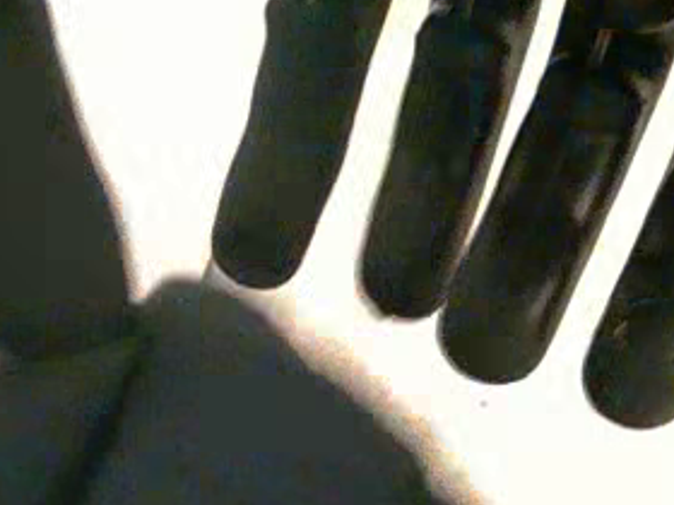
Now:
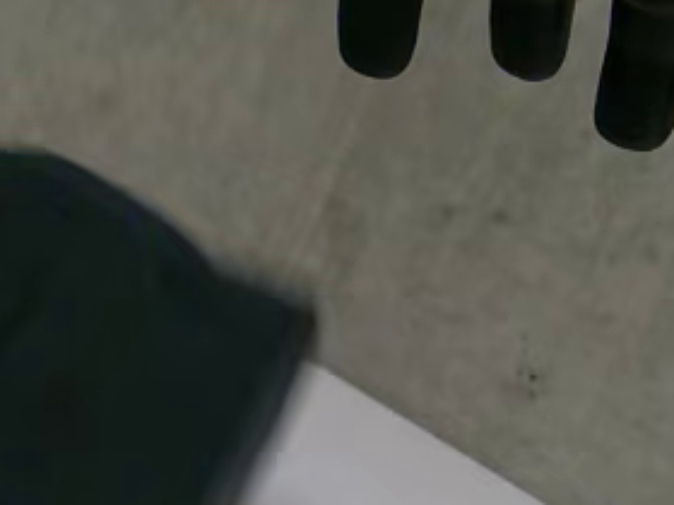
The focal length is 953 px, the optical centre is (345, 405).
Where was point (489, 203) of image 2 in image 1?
out of view
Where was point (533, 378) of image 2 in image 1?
out of view
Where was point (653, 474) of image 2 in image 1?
out of view
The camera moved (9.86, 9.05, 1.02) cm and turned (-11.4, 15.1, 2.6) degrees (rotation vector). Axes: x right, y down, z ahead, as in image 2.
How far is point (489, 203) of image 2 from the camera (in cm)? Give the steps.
Same point in image 1: out of view, so can't triangulate
Depth by eye ≈ 68.0 cm
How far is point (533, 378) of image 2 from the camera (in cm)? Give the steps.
Same point in image 1: out of view, so can't triangulate
Depth by eye ≈ 69.2 cm
